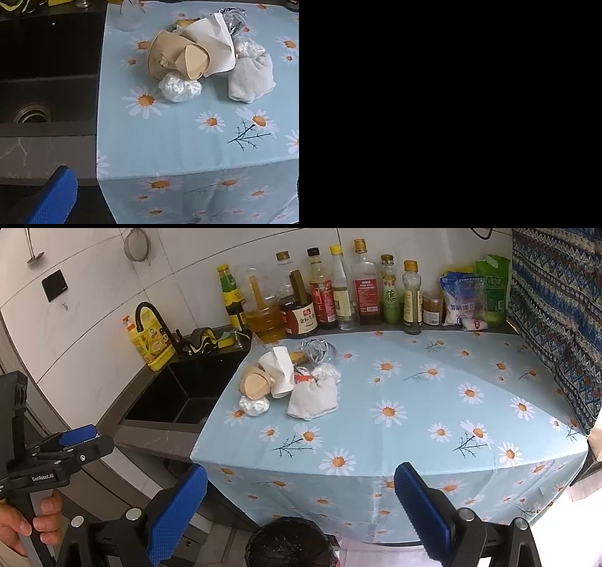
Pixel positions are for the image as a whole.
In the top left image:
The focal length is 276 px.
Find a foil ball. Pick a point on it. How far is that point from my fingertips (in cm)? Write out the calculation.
Where the fingertips would meet: at (188, 165), depth ≈ 13.1 cm
Foil ball: at (179, 87), depth ≈ 38.7 cm
Forward = object depth - fingertip depth = 38.7 - 13.1 = 25.6 cm
Right of the fingertips ≈ -1.3 cm
Down from the fingertips ≈ -4.3 cm
Straight-line distance = √(forward² + right² + down²) = √(25.6² + (-1.3)² + (-4.3)²) = 26.0 cm
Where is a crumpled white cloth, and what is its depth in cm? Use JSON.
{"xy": [250, 78], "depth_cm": 41.1}
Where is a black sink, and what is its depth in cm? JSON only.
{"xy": [10, 72], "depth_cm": 62.2}
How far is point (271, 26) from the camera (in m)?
0.605
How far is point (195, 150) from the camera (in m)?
0.364
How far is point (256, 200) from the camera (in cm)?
48.6
